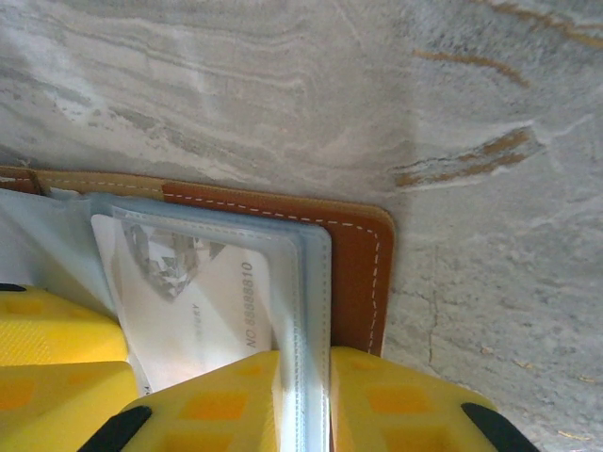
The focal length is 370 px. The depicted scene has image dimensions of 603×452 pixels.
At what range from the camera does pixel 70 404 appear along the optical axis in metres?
0.079

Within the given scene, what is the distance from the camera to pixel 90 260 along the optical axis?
0.106 meters

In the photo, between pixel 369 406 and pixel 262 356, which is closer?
pixel 369 406

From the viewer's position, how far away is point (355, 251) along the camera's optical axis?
78 millimetres

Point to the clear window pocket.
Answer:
[316, 282]

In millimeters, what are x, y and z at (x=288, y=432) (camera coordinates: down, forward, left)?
(56, 100, 4)

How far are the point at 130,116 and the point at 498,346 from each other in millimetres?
100

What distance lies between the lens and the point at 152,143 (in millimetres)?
91

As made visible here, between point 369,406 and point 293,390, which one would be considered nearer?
point 369,406

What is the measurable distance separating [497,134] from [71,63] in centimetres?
9.7

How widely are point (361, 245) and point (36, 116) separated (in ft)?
0.321

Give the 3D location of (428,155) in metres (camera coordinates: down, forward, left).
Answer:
(-0.013, 0.067, -0.023)

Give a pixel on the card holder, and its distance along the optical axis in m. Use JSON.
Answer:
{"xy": [363, 273], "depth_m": 0.079}

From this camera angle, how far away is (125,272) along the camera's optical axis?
10.1 cm

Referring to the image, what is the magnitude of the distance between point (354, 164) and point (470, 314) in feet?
0.130

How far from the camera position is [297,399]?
94 millimetres

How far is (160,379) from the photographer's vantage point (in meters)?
0.117

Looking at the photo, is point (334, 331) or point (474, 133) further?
point (334, 331)

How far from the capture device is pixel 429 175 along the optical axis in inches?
2.68
